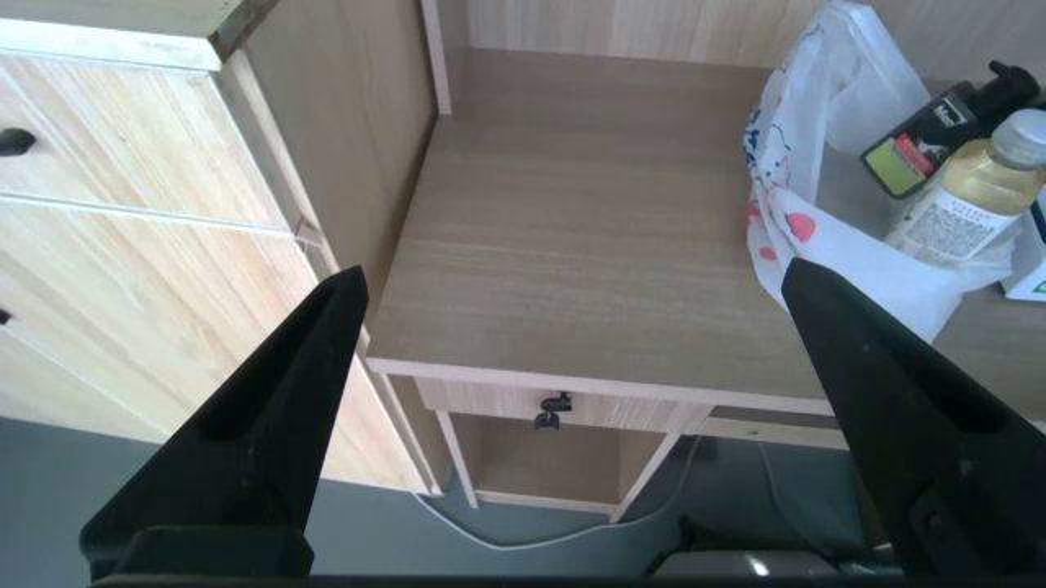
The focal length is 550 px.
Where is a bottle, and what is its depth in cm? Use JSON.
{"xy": [986, 185], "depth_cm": 39.4}
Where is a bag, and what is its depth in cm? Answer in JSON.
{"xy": [844, 90], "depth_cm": 57.5}
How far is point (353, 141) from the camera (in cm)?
44.2
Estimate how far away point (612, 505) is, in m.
0.96
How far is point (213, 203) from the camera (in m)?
0.37
